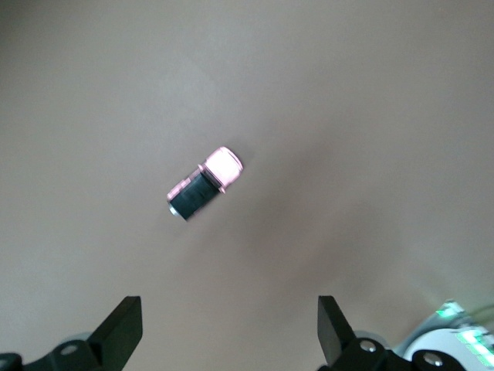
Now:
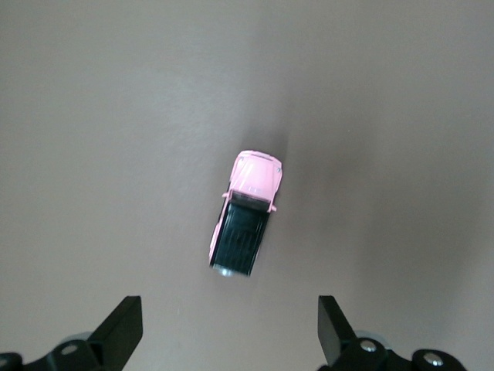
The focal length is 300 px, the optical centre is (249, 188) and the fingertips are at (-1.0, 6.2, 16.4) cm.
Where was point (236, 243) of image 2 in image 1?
[189, 197]
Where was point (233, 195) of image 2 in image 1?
[204, 169]
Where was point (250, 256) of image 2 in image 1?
[193, 210]
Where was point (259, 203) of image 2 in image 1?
[216, 183]
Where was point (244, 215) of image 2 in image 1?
[205, 184]
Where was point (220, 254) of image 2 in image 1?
[176, 199]
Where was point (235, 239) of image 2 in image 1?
[190, 194]
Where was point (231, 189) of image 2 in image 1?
[204, 164]
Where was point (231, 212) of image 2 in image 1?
[197, 178]
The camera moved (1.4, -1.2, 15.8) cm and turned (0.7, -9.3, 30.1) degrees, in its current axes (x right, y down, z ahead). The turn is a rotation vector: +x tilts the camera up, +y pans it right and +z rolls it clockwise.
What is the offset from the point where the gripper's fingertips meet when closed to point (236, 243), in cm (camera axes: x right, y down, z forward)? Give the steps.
Same point in image 1: (189, 197)
Lens distortion: small
Corrected for the turn = (189, 197) rotated by (-0.7, 9.3, -30.1) degrees = (250, 216)
Disparity in y = 216 - 243 = -27 px
Pixels from centre = 216 - 188 = 28 px
Depth = (focal length · move down - pixels from centre · move ahead) / disparity = (300 · (-1.2) - 28 · 15.8) / (-27) = (-360 - 442.4) / (-27) = -802.4 / (-27) = 29.7 cm
Right of the camera = (x - centre x) · depth / focal length = (236 - 249) · 29.7 / 300 = -1.3 cm
Down from the camera = (y - centre y) · depth / focal length = (243 - 188) · 29.7 / 300 = 5.4 cm
From the fingertips = (right, down, depth) - fingertips = (-1.3, 5.4, 29.7) - (-1.0, 6.2, 16.4) = (-0.3, -0.8, 13.3) cm
If I closed now, would that point be between the fingertips? no
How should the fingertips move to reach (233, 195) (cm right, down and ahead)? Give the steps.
Same point in image 1: (204, 169)
Lens distortion: small
Corrected for the turn = (204, 169) rotated by (-0.7, 9.3, -30.1) degrees = (248, 185)
Disparity in x = 248 - 233 = 15 px
Pixels from centre = 248 - 249 = -1 px
Depth = (focal length · move right - pixels from centre · move ahead) / disparity = (300 · 1.4 - (-1) · 15.8) / 15 = (420 - (-15.8)) / 15 = 435.8 / 15 = 29.1 cm
Right of the camera = (x - centre x) · depth / focal length = (233 - 249) · 29.1 / 300 = -1.6 cm
Down from the camera = (y - centre y) · depth / focal length = (195 - 188) · 29.1 / 300 = 0.7 cm
From the fingertips = (right, down, depth) - fingertips = (-1.6, 0.7, 29.1) - (-1.0, 6.2, 16.4) = (-0.6, -5.5, 12.7) cm
If I closed now, would that point be between the fingertips? no
